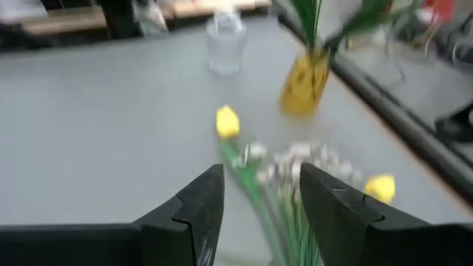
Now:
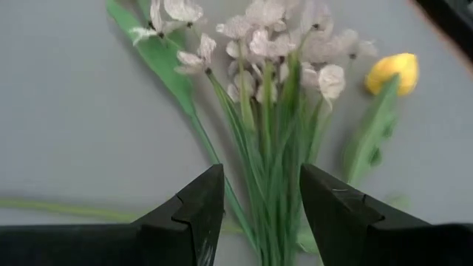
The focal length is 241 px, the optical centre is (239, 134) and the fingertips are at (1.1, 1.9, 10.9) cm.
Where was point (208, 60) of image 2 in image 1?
[269, 179]
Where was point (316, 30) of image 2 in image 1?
[329, 163]
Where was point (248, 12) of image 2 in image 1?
[291, 149]
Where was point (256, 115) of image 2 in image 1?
[294, 210]
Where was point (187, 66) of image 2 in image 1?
[259, 182]
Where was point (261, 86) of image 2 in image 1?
[296, 190]
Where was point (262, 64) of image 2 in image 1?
[297, 177]
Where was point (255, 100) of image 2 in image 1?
[293, 201]
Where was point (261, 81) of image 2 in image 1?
[296, 187]
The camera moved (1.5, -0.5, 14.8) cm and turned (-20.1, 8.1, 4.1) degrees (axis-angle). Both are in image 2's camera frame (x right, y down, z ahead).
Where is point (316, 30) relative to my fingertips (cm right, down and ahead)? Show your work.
Same point in image 1: (329, 163)
Lens distortion: small
Without the rotation = (329, 163) rotated by (20.1, -8.1, -4.1) degrees = (292, 73)
Parallax in y = 73 - 30 = 43 px
Pixels from centre = 73 - 134 = -61 px
Depth = (focal length * move down - pixels from centre * move ahead) / parallax = (241 * (-0.5) - (-61) * 14.8) / 43 = (-120.5 - (-902.8)) / 43 = 782.3 / 43 = 18.2 cm
Right of the camera = (x - centre x) * depth / focal length = (316 - 239) * 18.2 / 241 = 5.8 cm
Down from the camera = (y - centre y) * depth / focal length = (30 - 134) * 18.2 / 241 = -7.9 cm
From the fingertips = (right, down, depth) - fingertips = (5.8, -7.9, 18.2) - (1.1, 1.9, 10.9) = (4.7, -9.8, 7.3) cm
Between the fingers? no
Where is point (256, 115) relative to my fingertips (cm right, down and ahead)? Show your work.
Same point in image 1: (294, 210)
Lens distortion: small
Without the rotation = (294, 210) rotated by (20.1, -8.1, -4.1) degrees = (259, 120)
Parallax in y = 120 - 115 = 5 px, too small to triangulate
Depth by eye: about 17.4 cm
Right of the camera = (x - centre x) * depth / focal length = (256 - 239) * 17.4 / 241 = 1.2 cm
Down from the camera = (y - centre y) * depth / focal length = (115 - 134) * 17.4 / 241 = -1.4 cm
From the fingertips = (right, down, depth) - fingertips = (1.2, -1.4, 17.4) - (1.1, 1.9, 10.9) = (0.1, -3.3, 6.5) cm
Between the fingers? no
